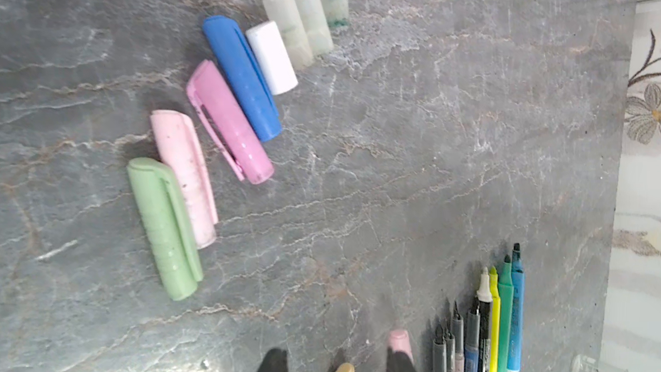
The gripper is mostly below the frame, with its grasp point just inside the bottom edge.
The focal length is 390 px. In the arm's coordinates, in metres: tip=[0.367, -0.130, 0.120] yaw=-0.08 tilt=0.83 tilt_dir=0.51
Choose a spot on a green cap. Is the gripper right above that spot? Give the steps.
Green cap: at (165, 228)
Spot straight below the gripper: (179, 265)
Gap right in the picture ≈ -0.005 m
Gap up in the picture ≈ 0.016 m
Picture right, in the arm's axes = (cos(yaw), sin(yaw)) = (cos(-0.08), sin(-0.08)) = (0.997, -0.080)
Picture up, in the arm's axes = (-sin(yaw), cos(yaw)) = (0.080, 0.997)
Move = gap right · picture right + gap up · picture up = -0.005 · (0.997, -0.080) + 0.016 · (0.080, 0.997) = (-0.004, 0.016) m
New position = tip + move = (0.367, -0.130) + (-0.004, 0.016) = (0.363, -0.114) m
Distance to move = √((-0.004)² + 0.016²) = 0.016 m
Lined up (within 0.02 m)? 0.016 < 0.02, so yes
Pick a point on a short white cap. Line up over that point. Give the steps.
Short white cap: at (273, 57)
Spot straight below the gripper: (179, 265)
Gap right in the picture ≈ 0.045 m
Gap up in the picture ≈ 0.085 m
Picture right, in the arm's axes = (cos(yaw), sin(yaw)) = (cos(-0.08), sin(-0.08)) = (0.997, -0.080)
Picture up, in the arm's axes = (-sin(yaw), cos(yaw)) = (0.080, 0.997)
Move = gap right · picture right + gap up · picture up = 0.045 · (0.997, -0.080) + 0.085 · (0.080, 0.997) = (0.052, 0.081) m
New position = tip + move = (0.367, -0.130) + (0.052, 0.081) = (0.419, -0.049) m
Distance to move = √(0.052² + 0.081²) = 0.096 m
Lined up to begin with (within 0.02 m)? 0.096 ≥ 0.02, so no
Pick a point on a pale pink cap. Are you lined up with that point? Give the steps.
Pale pink cap: at (185, 176)
Spot straight below the gripper: (179, 265)
Gap right in the picture ≈ 0.003 m
Gap up in the picture ≈ 0.034 m
Picture right, in the arm's axes = (cos(yaw), sin(yaw)) = (cos(-0.08), sin(-0.08)) = (0.997, -0.080)
Picture up, in the arm's axes = (-sin(yaw), cos(yaw)) = (0.080, 0.997)
Move = gap right · picture right + gap up · picture up = 0.003 · (0.997, -0.080) + 0.034 · (0.080, 0.997) = (0.006, 0.034) m
New position = tip + move = (0.367, -0.130) + (0.006, 0.034) = (0.373, -0.096) m
Distance to move = √(0.006² + 0.034²) = 0.035 m
Lined up (within 0.02 m)? 0.035 ≥ 0.02, so no
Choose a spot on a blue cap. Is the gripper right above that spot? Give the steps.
Blue cap: at (241, 74)
Spot straight below the gripper: (179, 265)
Gap right in the picture ≈ 0.030 m
Gap up in the picture ≈ 0.077 m
Picture right, in the arm's axes = (cos(yaw), sin(yaw)) = (cos(-0.08), sin(-0.08)) = (0.997, -0.080)
Picture up, in the arm's axes = (-sin(yaw), cos(yaw)) = (0.080, 0.997)
Move = gap right · picture right + gap up · picture up = 0.030 · (0.997, -0.080) + 0.077 · (0.080, 0.997) = (0.036, 0.074) m
New position = tip + move = (0.367, -0.130) + (0.036, 0.074) = (0.403, -0.056) m
Distance to move = √(0.036² + 0.074²) = 0.082 m
Lined up (within 0.02 m)? 0.082 ≥ 0.02, so no
